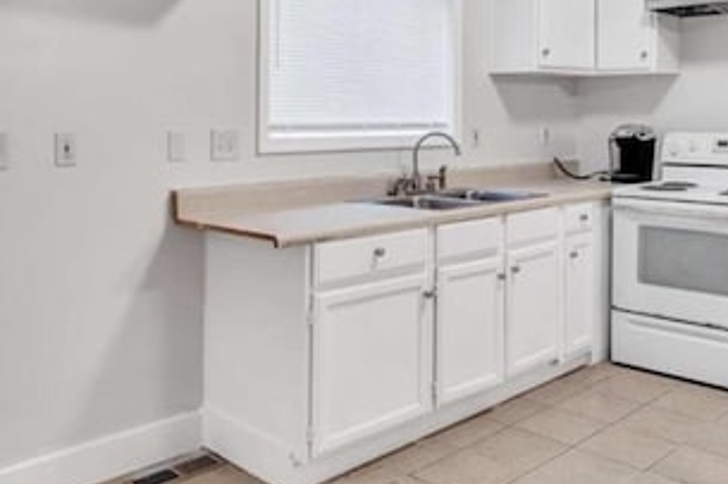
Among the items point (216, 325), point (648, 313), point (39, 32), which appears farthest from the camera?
point (648, 313)

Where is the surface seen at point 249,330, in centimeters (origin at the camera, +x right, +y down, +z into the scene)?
(-39, 29, 290)

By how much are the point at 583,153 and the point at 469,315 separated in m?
1.93

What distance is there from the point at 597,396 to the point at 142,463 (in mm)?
1873

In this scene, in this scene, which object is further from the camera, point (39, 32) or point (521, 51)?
point (521, 51)

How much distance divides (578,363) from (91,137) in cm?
244

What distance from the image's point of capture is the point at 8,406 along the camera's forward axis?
2.67 m

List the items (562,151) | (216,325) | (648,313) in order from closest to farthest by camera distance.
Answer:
(216,325) → (648,313) → (562,151)

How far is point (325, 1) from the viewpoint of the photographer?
343 cm

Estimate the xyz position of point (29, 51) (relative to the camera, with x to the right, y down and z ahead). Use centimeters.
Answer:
(-103, -60, 256)

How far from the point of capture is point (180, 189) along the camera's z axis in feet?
9.65

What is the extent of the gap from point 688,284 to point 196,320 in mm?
2177

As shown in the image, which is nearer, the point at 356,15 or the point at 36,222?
the point at 36,222

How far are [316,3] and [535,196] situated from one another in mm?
1268

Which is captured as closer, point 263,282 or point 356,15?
point 263,282

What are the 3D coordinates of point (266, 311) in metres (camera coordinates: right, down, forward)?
(-0.32, 0.22, 2.81)

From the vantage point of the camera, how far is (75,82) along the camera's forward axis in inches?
105

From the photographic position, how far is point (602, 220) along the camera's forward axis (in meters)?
3.94

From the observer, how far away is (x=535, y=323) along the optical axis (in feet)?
11.6

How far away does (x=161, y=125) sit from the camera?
2.87 metres

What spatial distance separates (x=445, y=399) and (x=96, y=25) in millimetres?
1809

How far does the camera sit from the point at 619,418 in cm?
334

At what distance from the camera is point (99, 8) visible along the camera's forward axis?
8.79ft
